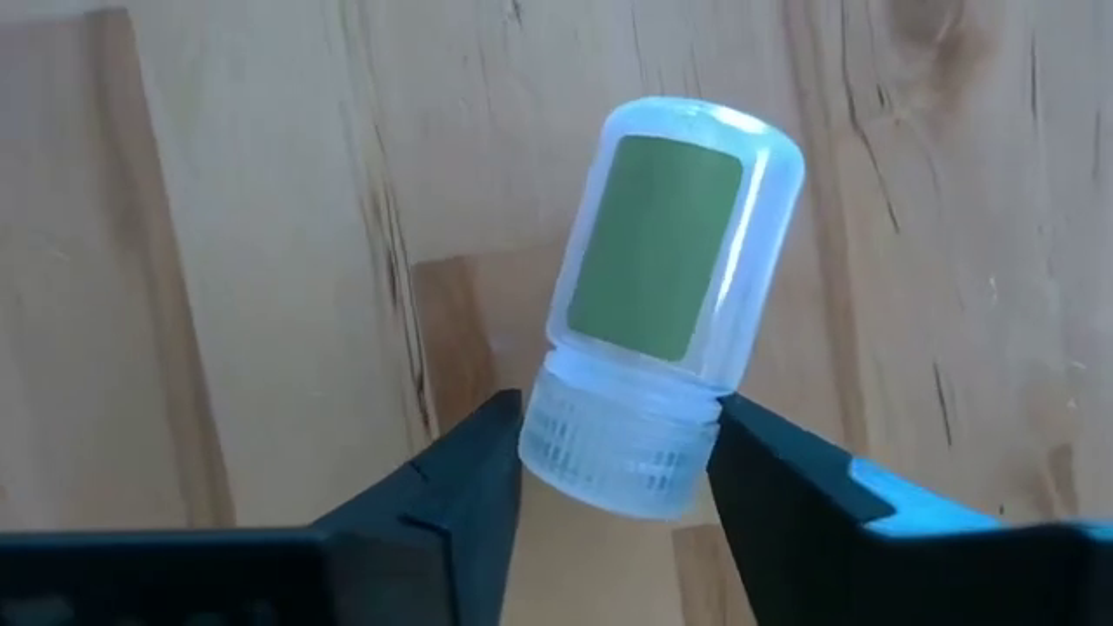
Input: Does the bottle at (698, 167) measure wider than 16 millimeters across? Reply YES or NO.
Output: YES
